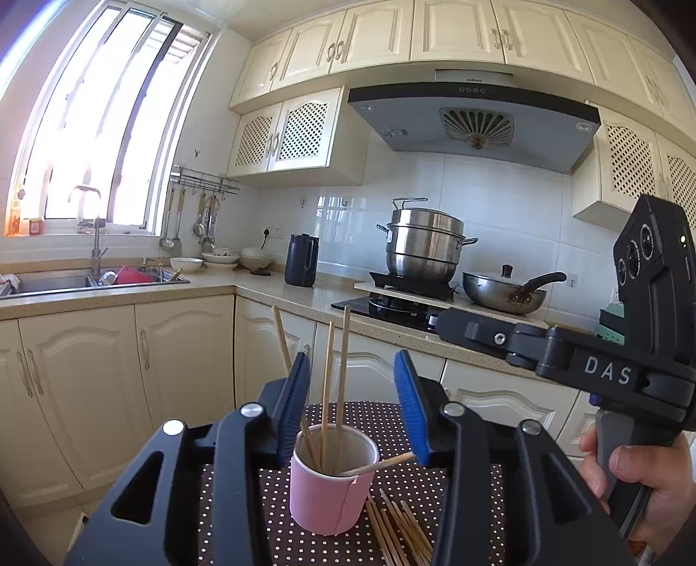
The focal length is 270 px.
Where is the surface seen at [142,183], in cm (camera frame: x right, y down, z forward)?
(-111.2, -57.3, 102.6)

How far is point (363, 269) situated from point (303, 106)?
92.8cm

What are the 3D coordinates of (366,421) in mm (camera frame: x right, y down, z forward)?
(29, 229, 433)

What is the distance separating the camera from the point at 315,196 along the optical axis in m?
1.50

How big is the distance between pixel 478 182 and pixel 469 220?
192 mm

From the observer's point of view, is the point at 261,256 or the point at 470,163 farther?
the point at 261,256

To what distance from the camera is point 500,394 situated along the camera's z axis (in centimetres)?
58.8

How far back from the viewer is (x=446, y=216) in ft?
2.80

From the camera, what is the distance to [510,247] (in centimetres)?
102.8

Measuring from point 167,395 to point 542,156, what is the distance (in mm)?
1768

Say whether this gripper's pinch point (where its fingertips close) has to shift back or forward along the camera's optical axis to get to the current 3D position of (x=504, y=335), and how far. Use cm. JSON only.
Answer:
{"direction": "back", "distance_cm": 2.2}

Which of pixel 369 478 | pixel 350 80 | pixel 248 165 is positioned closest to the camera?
pixel 369 478

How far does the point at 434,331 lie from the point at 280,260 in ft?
3.83

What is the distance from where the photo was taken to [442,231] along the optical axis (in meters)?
0.85

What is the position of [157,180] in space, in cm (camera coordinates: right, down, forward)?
(-103.4, -59.7, 107.6)

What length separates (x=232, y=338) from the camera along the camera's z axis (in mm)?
1036

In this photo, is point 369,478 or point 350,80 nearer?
point 369,478

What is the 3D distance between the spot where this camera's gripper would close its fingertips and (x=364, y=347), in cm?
64.4

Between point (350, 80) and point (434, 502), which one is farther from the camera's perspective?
point (350, 80)

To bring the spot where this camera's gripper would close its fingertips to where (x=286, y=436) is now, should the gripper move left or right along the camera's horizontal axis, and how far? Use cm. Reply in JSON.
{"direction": "left", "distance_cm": 1.9}

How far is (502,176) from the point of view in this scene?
1.01 metres

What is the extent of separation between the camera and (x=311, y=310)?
32.78 inches

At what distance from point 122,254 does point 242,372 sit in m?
0.83

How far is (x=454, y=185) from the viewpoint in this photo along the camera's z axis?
1.13 metres

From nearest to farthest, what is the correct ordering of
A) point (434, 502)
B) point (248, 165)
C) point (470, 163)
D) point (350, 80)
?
point (434, 502)
point (350, 80)
point (470, 163)
point (248, 165)

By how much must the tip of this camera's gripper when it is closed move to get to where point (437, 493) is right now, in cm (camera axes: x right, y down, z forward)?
(11.7, 23.5, 13.8)
